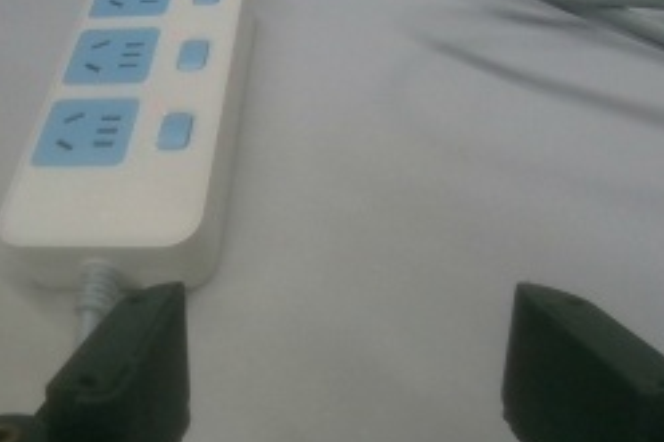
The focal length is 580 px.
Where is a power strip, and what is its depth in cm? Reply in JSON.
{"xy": [121, 183], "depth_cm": 19.7}
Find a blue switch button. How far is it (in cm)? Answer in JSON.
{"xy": [178, 127], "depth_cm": 20.9}
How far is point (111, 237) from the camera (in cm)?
18.5
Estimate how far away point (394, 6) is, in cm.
28.4
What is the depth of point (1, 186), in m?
0.241
